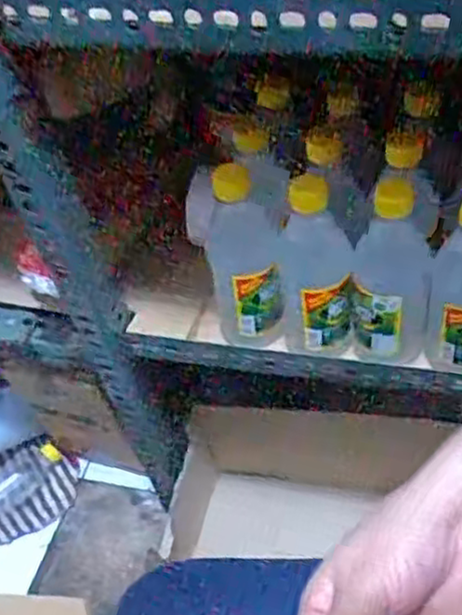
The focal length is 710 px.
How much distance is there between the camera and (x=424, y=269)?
558 mm

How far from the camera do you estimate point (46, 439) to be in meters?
1.059

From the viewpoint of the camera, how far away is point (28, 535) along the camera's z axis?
100.7 centimetres

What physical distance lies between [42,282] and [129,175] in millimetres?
188

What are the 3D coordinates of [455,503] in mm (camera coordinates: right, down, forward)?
(104, 90, 313)

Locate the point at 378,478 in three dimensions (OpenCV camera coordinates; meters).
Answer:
(0.202, 0.234, 0.940)

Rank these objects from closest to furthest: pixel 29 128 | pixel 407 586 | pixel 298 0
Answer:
1. pixel 407 586
2. pixel 298 0
3. pixel 29 128

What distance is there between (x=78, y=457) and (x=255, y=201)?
632mm

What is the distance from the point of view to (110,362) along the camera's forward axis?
72.8cm

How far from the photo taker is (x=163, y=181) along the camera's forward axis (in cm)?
56.7

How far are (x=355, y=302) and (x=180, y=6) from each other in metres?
0.264

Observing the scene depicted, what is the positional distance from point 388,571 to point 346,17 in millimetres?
284

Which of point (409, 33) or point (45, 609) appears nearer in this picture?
point (409, 33)

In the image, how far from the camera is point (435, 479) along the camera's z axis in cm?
32.3

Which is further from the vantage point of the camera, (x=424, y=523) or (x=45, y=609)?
(x=45, y=609)

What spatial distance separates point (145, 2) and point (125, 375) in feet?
1.305

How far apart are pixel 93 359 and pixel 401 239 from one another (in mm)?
338

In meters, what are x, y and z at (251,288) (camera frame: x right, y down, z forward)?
(0.019, -0.014, 0.614)

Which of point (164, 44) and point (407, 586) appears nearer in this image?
point (407, 586)

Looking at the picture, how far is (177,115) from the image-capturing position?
1.667 feet

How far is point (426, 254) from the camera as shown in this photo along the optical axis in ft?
1.803

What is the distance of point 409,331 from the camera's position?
0.593m

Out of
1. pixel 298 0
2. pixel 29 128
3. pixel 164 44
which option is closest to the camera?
pixel 298 0
